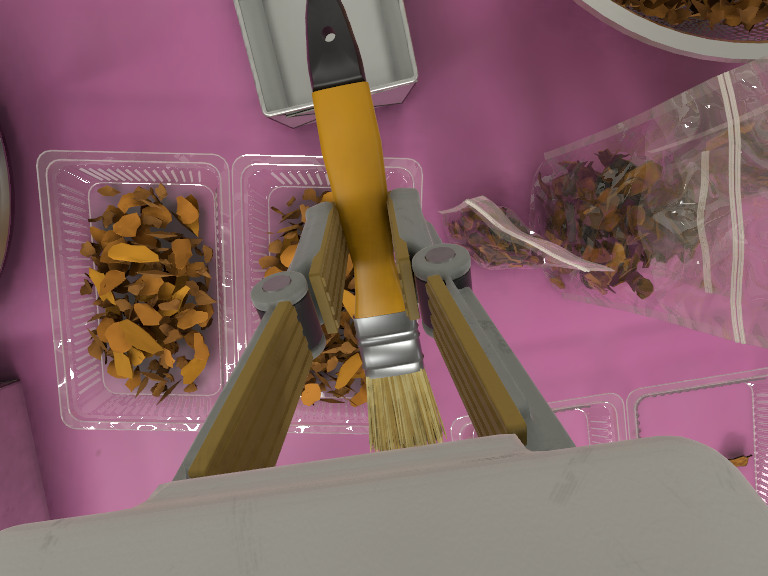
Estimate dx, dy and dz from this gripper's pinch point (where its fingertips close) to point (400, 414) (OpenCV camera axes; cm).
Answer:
(1.4, 7.7, 3.0)

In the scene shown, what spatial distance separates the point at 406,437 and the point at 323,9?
180mm

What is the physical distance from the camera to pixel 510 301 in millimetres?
353

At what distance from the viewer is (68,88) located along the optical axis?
326mm

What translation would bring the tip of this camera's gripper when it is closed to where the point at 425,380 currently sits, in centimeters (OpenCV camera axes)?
(2.6, 6.1, 2.6)

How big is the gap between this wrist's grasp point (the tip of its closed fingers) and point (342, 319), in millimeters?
168

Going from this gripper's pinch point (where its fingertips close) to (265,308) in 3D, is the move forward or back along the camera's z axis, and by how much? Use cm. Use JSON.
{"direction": "back", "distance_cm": 4.7}

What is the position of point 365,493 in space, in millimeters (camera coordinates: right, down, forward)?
(-2, 24, 51)

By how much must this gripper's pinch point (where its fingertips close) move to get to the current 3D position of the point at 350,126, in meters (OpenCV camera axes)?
(-0.006, -0.043, -0.005)

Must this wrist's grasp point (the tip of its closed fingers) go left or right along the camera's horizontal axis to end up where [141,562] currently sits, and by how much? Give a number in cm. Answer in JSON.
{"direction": "left", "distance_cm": 2.0}

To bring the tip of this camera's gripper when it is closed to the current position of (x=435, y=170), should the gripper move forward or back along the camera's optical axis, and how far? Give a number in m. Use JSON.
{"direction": "forward", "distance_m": 0.165}

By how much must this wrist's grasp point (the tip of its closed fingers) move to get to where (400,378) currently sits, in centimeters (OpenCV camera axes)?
(1.4, 5.9, 2.4)

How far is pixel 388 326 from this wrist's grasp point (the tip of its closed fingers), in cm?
4.0

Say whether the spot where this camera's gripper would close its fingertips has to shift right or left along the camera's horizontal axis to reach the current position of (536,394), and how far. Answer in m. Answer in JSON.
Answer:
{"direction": "right", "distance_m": 0.037}

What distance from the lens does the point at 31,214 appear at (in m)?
0.340

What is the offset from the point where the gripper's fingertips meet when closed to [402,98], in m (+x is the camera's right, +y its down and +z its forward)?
(0.020, -0.117, 0.140)

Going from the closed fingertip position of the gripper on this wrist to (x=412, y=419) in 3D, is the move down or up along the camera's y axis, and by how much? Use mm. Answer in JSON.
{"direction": "down", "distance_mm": 79}

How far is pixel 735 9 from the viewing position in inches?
9.82
